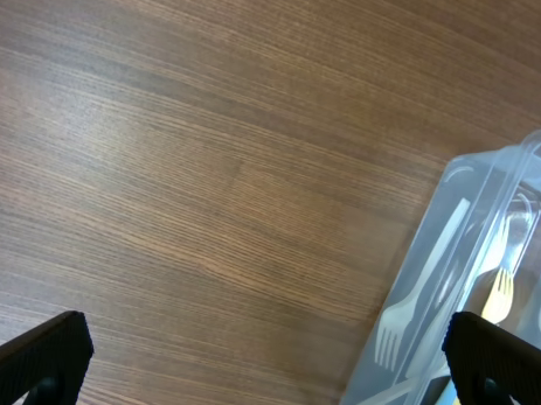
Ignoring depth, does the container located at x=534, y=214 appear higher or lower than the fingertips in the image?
Higher.
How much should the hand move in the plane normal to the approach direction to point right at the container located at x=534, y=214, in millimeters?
Right by 251 millimeters, then down by 101 millimeters.
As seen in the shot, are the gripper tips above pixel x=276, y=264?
No.
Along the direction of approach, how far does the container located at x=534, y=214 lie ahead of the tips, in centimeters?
24.5 centimeters.
